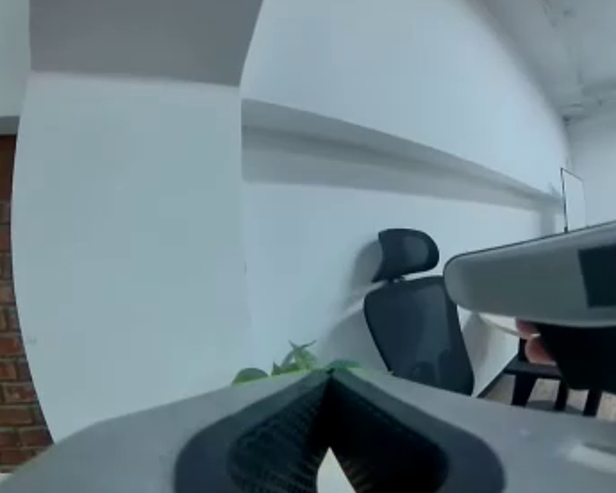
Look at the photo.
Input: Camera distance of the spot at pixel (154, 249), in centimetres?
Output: 43.9 centimetres
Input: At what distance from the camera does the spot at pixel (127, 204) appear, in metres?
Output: 0.414 metres
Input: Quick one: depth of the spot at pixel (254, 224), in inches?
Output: 28.4 inches
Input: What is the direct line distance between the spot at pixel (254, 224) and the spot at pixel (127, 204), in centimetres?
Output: 34.7 centimetres
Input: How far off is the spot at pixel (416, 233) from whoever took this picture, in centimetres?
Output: 98.9 centimetres
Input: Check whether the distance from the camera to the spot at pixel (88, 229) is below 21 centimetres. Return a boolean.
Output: false
